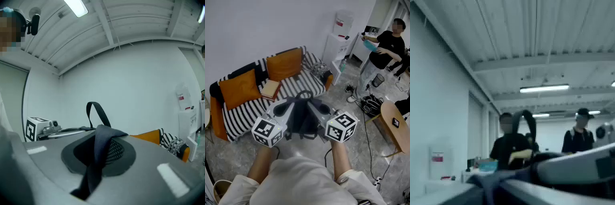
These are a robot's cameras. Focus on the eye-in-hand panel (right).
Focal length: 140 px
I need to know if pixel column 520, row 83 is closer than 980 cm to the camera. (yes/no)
yes
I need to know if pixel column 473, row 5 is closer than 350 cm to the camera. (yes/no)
yes
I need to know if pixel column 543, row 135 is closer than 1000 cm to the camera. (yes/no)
yes
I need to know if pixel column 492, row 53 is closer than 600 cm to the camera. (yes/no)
yes
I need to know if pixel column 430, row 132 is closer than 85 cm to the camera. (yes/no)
no
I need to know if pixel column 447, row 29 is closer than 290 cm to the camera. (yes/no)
yes
